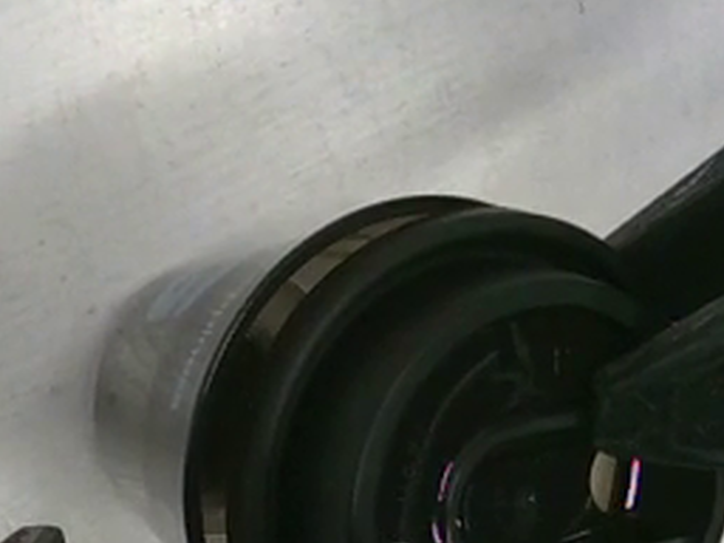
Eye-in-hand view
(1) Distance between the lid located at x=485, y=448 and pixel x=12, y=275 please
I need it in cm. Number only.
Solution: 12
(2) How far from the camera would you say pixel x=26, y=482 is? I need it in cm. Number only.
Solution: 24
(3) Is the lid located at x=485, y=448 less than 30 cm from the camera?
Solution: Yes.
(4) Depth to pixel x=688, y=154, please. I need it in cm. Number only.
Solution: 36
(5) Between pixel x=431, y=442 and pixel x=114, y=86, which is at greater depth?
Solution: pixel x=114, y=86
